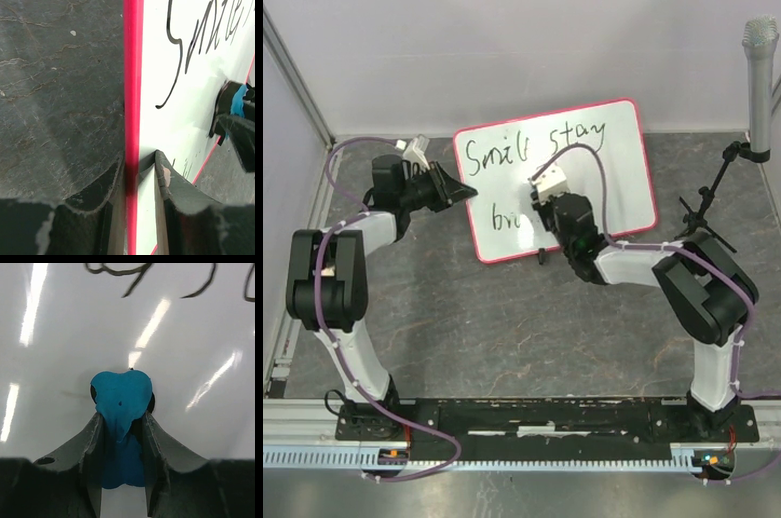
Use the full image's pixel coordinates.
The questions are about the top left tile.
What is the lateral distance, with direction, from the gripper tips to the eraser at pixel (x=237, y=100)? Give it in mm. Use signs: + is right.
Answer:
+107
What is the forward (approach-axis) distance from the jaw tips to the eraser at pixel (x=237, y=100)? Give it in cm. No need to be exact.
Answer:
10
